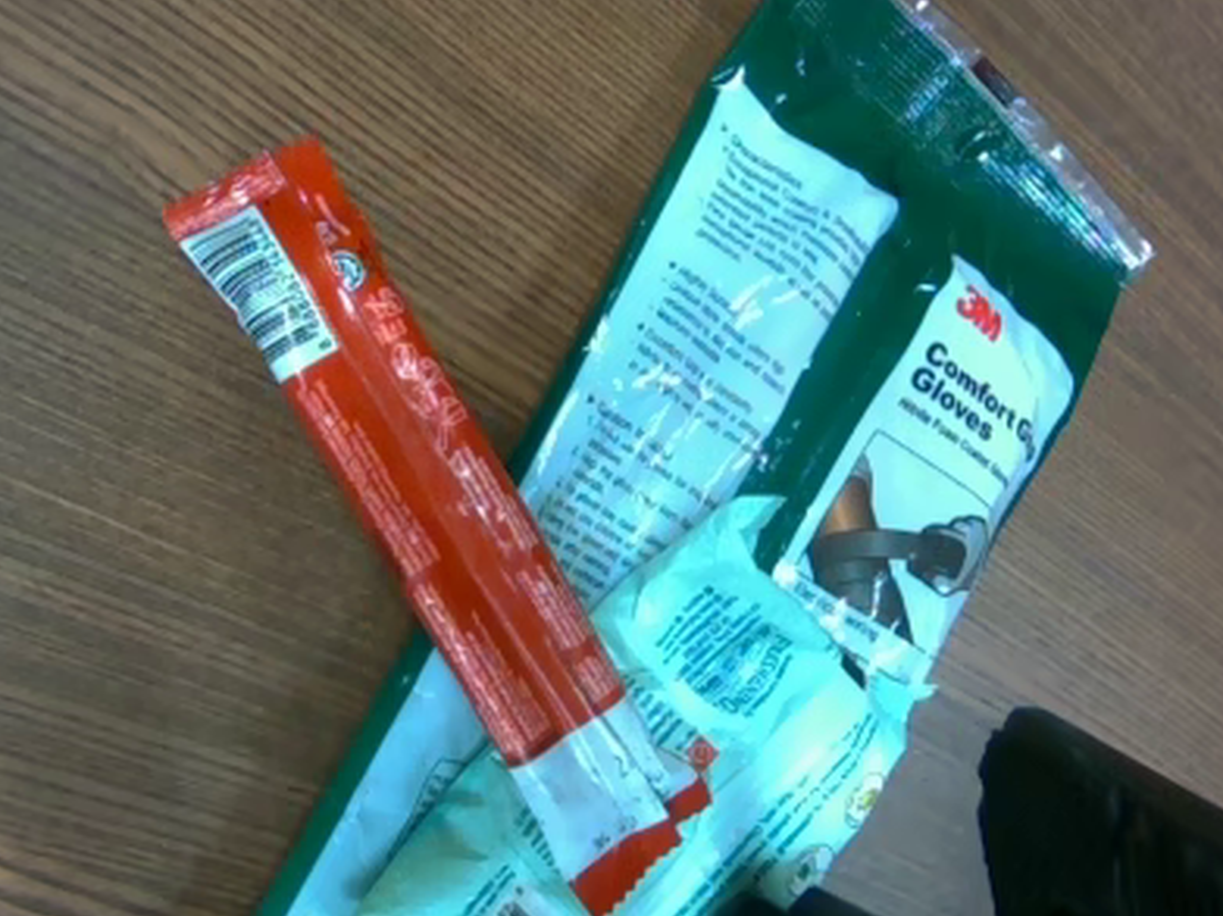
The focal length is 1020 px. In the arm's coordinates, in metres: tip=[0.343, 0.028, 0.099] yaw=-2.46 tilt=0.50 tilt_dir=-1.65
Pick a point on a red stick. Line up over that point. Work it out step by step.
Red stick: at (433, 523)
Spot straight below the gripper: (257, 527)
Offset right in the picture: about 0.029 m
Offset up in the picture: about 0.002 m
Picture right, in the arm's axes = (cos(yaw), sin(yaw)) = (cos(-2.46), sin(-2.46)) = (-0.777, -0.630)
Picture up, in the arm's axes = (-sin(yaw), cos(yaw)) = (0.630, -0.777)
Move = offset right * picture right + offset up * picture up = 0.029 * (-0.777, -0.630) + 0.002 * (0.630, -0.777) = (-0.021, -0.020) m
Target = tip + move = (0.343, 0.028) + (-0.021, -0.020) = (0.322, 0.008) m
Distance to move = sqrt((-0.021)^2 + (-0.020)^2) = 0.029 m
Lined up before the move (within 0.02 m)? 0.029 >= 0.02, so no
